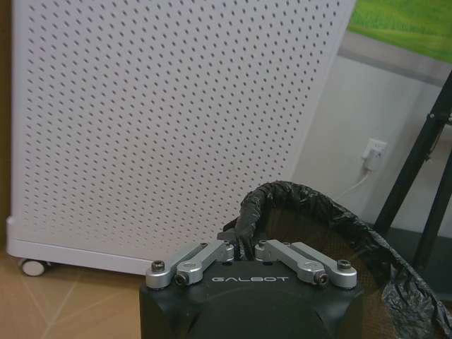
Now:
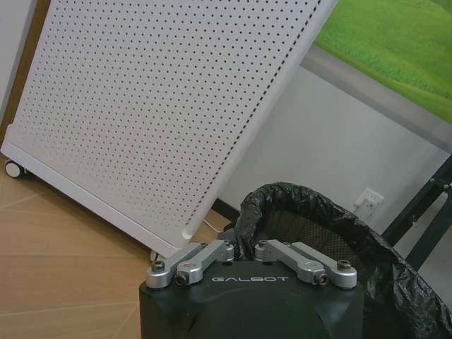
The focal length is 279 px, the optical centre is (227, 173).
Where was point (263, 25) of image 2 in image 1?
[303, 19]
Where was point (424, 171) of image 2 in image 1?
[416, 108]
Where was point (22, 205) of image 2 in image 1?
[71, 304]
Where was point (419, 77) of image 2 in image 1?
[396, 19]
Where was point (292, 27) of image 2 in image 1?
[335, 13]
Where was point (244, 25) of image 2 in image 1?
[282, 23]
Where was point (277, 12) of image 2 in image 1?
[316, 0]
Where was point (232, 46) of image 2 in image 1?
[273, 52]
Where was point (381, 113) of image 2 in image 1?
[368, 64]
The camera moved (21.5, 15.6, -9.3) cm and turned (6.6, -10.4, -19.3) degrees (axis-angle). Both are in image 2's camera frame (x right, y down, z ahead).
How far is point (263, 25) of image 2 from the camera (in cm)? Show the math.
In image 1: (303, 19)
Lens distortion: small
Corrected for the turn = (303, 19) rotated by (-6.6, 10.4, 19.3) degrees = (399, 90)
Shift in x = 399 - 263 = 136 px
Pixels from centre = 399 - 227 = 172 px
Depth = (focal length × move right - pixels from centre × move ahead) / shift = (279 × 21.5 - 172 × (-9.3)) / 136 = (5998.5 - (-1599.6)) / 136 = 7598.1 / 136 = 55.9 cm
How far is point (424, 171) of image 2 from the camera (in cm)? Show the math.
In image 1: (416, 108)
Lens distortion: small
Corrected for the turn = (416, 108) rotated by (-6.6, 10.4, 19.3) degrees = (506, 218)
Shift in x = 506 - 424 = 82 px
Pixels from centre = 506 - 227 = 279 px
Depth = (focal length × move right - pixels from centre × move ahead) / shift = (279 × 21.5 - 279 × (-9.3)) / 82 = (5998.5 - (-2594.7)) / 82 = 8593.2 / 82 = 104.8 cm
